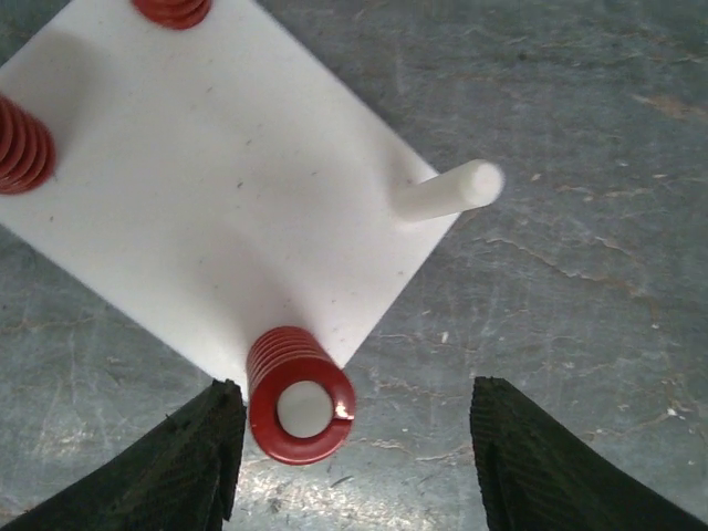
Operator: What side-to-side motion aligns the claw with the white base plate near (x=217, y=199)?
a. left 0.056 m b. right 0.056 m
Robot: a.
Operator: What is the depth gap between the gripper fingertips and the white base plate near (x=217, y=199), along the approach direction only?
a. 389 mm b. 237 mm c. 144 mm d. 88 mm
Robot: d.
